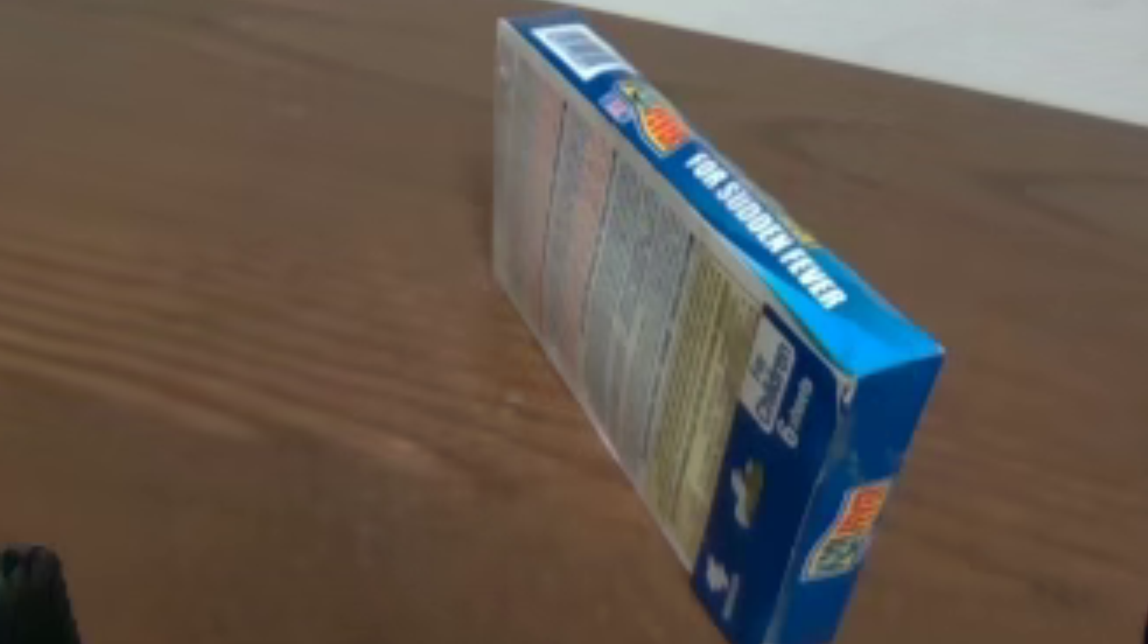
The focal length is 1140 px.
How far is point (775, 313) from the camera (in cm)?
24.5
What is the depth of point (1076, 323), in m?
0.44
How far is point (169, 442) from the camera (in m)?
0.32
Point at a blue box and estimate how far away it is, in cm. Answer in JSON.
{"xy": [743, 369], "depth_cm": 26.1}
